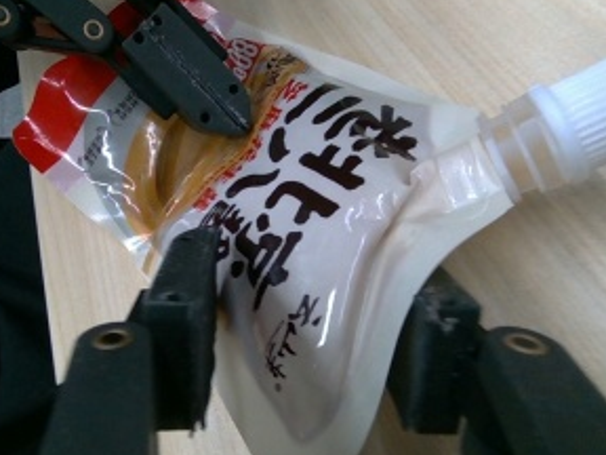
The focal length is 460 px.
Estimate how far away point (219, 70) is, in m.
0.128
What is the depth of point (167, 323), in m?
0.068
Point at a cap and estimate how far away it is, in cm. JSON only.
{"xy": [579, 123], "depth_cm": 8.7}
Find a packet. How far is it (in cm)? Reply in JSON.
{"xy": [371, 171], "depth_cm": 9.6}
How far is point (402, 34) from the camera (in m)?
0.134
